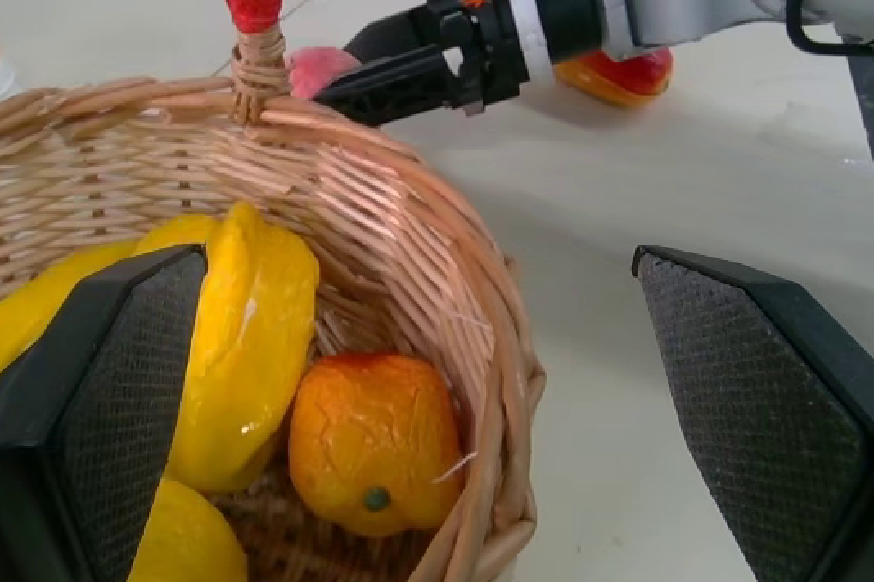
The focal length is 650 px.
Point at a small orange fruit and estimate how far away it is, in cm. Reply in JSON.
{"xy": [373, 443], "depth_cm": 17.1}
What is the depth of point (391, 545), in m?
0.193
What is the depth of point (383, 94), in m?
0.286
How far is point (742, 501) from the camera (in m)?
0.076
